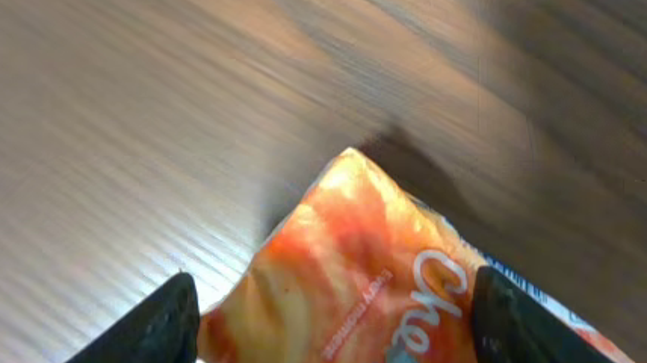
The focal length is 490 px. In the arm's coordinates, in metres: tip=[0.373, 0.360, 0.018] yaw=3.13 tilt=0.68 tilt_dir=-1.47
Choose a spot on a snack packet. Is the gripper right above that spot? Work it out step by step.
Snack packet: at (337, 331)
Where the gripper would land: (326, 315)
Offset right in the picture ~ 0.003 m
Offset up in the picture ~ -0.002 m
Picture right, in the arm's axes = (cos(yaw), sin(yaw)) = (cos(3.13), sin(3.13)) = (-1.000, 0.012)
Picture up, in the arm's axes = (-sin(yaw), cos(yaw)) = (-0.012, -1.000)
Move = offset right * picture right + offset up * picture up = 0.003 * (-1.000, 0.012) + (-0.002) * (-0.012, -1.000) = (-0.003, 0.002) m
New position = tip + move = (0.373, 0.360) + (-0.003, 0.002) = (0.370, 0.362) m
Distance to move = sqrt((-0.003)**2 + 0.002**2) = 0.004 m
Lined up (within 0.02 m)? 0.004 < 0.02, so yes
